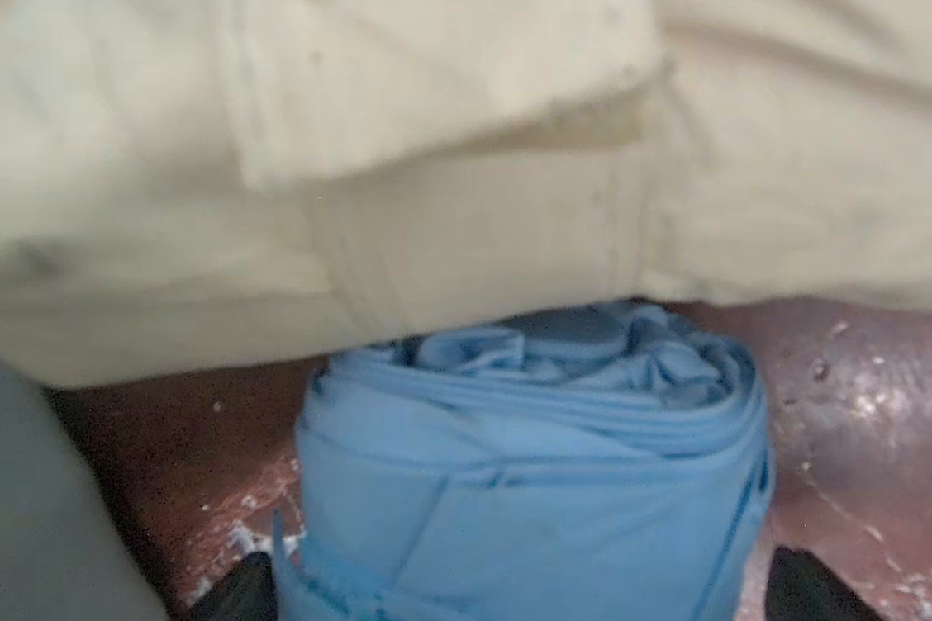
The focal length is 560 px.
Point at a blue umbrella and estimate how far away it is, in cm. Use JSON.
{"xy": [535, 463], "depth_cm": 6.8}
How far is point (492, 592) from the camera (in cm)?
7.2
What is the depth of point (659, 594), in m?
0.073
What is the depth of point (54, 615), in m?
0.103
